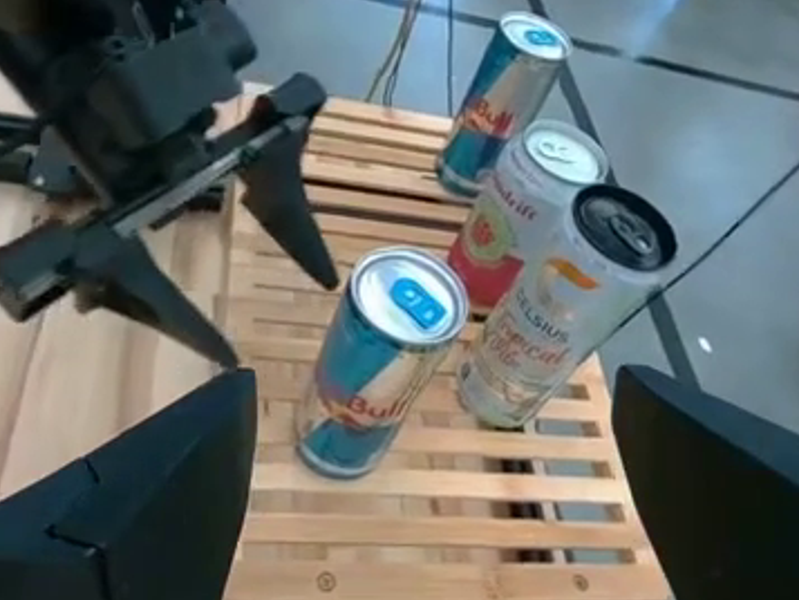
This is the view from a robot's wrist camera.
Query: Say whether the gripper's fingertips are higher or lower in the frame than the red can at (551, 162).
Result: The gripper's fingertips are lower in the frame.
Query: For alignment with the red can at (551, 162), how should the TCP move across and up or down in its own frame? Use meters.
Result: To center the red can at (551, 162) on the tool axis, the gripper moves 0.093 m to the right and 0.036 m down.
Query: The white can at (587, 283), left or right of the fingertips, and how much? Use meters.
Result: To be in line with the white can at (587, 283), the fingertips should slide 0.089 m to the right.
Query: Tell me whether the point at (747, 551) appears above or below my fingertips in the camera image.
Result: In the camera image, the point at (747, 551) is below the fingertips.
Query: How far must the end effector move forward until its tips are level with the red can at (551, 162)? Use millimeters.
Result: For the fingertips to be even with the red can at (551, 162), the arm must advance 322 mm.
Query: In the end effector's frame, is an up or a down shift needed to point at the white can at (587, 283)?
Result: In the gripper's own frame, pointing straight at the white can at (587, 283) requires the gripper to move down.
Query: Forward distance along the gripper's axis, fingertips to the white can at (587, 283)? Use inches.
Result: The approach depth from the fingertips to the white can at (587, 283) is about 8.6 in.
